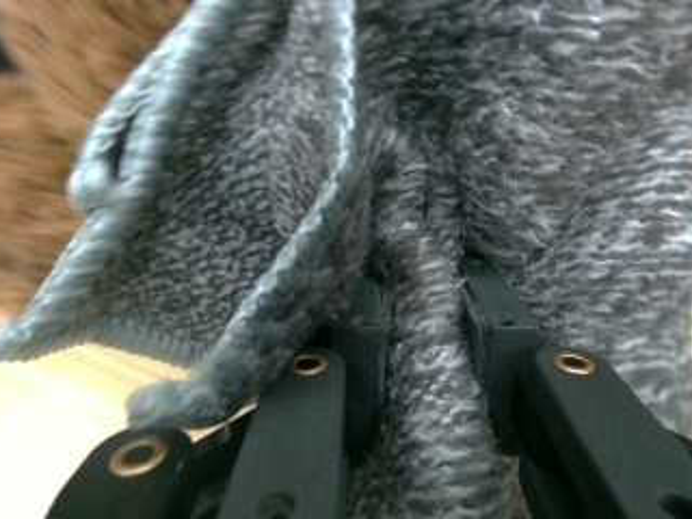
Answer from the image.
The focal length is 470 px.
[request] Does the camera see point 507,169 at a greater distance than point 565,498?
A) Yes B) No
[reply] A
[request] Does the camera see point 288,496 at a greater distance than point 381,113?
A) Yes B) No
[reply] B
[request] Need depth of point 517,321 from the camera.
A) 0.079 metres B) 0.162 metres
[reply] A
[request] Quick check: how far is point 288,496 from point 641,286?
A) 0.248 metres B) 0.076 metres C) 0.137 metres
[reply] B
[request] distance camera point 260,241
A) 0.016 metres B) 0.054 metres C) 0.098 metres D) 0.030 metres
[reply] C
[request] Is point 641,286 nearer than 0.18 metres to the camera or not?
A) Yes B) No
[reply] A
